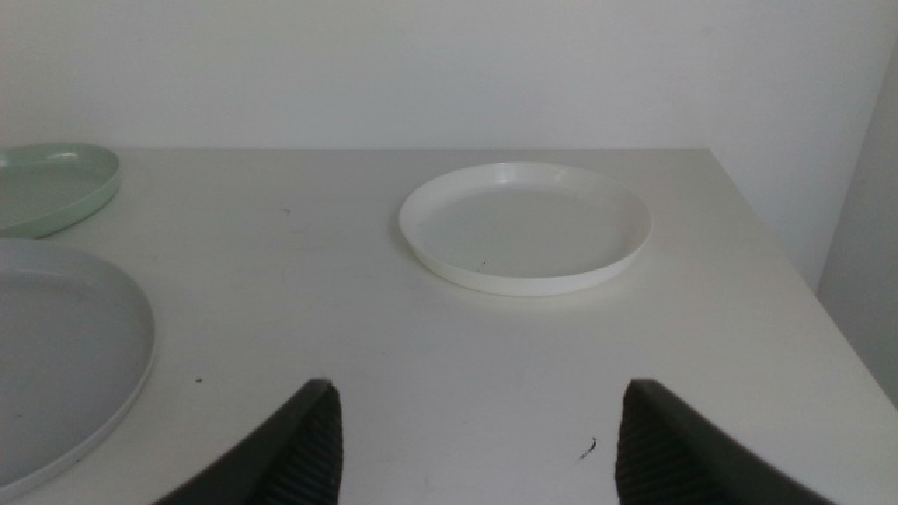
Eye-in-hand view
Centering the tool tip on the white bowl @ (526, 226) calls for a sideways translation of 5 cm to the right.
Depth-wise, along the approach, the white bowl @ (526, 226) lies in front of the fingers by 36 cm.
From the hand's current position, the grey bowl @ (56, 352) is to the left.
